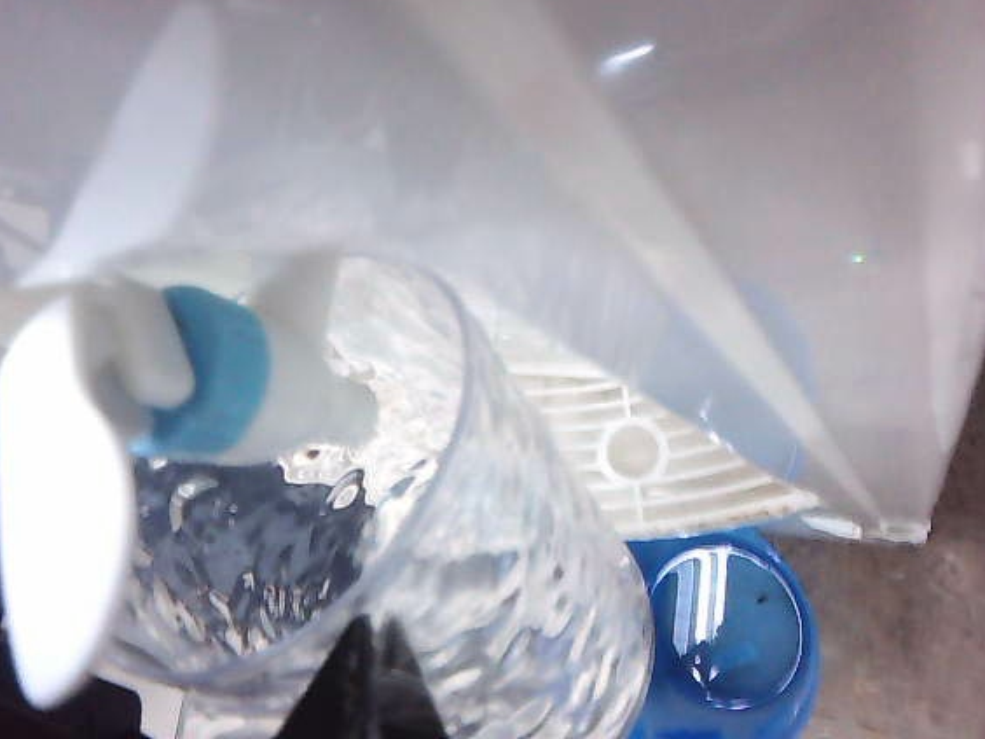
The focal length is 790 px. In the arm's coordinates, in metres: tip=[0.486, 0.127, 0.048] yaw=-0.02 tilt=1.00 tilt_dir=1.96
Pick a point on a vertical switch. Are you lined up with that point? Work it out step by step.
Vertical switch: pixel (58, 512)
Spot straight below the gripper: (557, 620)
Offset right in the picture ≈ -0.013 m
Offset up in the picture ≈ 0.010 m
Picture right, in the arm's axes = (cos(yaw), sin(yaw)) = (cos(-0.02), sin(-0.02)) = (1.000, -0.020)
Picture up, in the arm's axes = (-sin(yaw), cos(yaw)) = (0.020, 1.000)
Move = offset right · picture right + offset up · picture up = -0.013 · (1.000, -0.020) + 0.010 · (0.020, 1.000) = (-0.013, 0.010) m
New position = tip + move = (0.486, 0.127) + (-0.013, 0.010) = (0.473, 0.137) m
Length of the move = √((-0.013)² + 0.010²) = 0.016 m
Lined up (within 0.02 m)? 0.016 < 0.02, so yes
